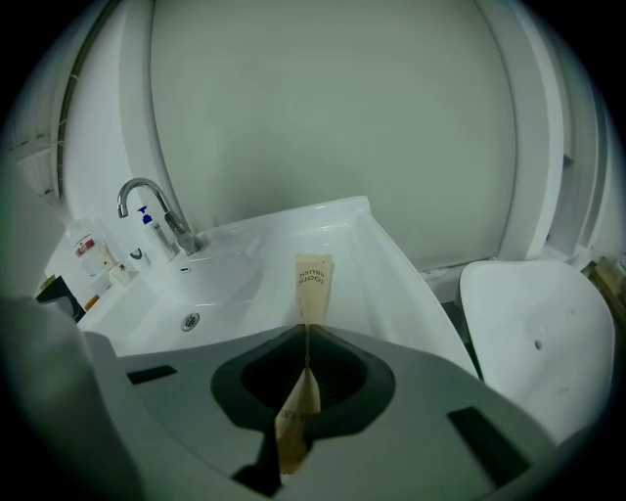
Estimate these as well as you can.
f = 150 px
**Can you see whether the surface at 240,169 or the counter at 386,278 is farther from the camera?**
The surface at 240,169

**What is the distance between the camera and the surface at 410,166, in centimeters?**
38.9 centimeters

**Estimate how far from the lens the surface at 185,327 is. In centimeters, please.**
32.1 centimeters

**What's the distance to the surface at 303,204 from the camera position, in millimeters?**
489 millimeters

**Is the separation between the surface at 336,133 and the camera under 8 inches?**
No

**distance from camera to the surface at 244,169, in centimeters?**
44.5 centimeters

